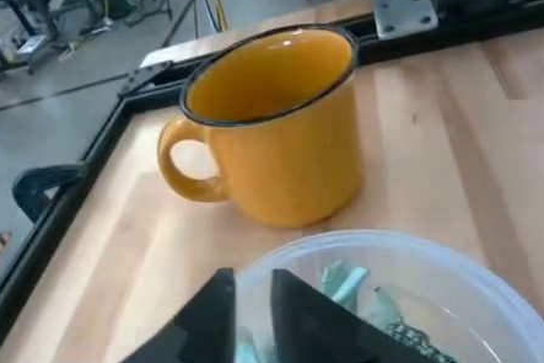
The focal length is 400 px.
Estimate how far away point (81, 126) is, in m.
2.688
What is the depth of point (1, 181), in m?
2.513
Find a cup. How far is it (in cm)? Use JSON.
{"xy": [267, 95], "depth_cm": 29.3}
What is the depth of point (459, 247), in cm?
22.1
